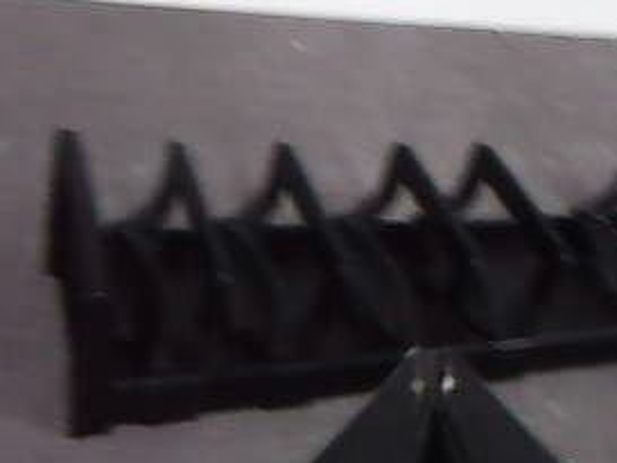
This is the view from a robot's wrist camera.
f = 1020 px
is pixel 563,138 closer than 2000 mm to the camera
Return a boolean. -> true
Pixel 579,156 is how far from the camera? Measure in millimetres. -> Roughly 734 mm.
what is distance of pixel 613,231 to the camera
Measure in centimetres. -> It's roughly 61.4 cm from the lens.
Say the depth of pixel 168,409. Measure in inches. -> About 18.1 in from the camera.
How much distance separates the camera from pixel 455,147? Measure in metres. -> 0.710 m from the camera.
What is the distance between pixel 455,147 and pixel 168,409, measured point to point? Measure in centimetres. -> Roughly 32.7 cm in a straight line.
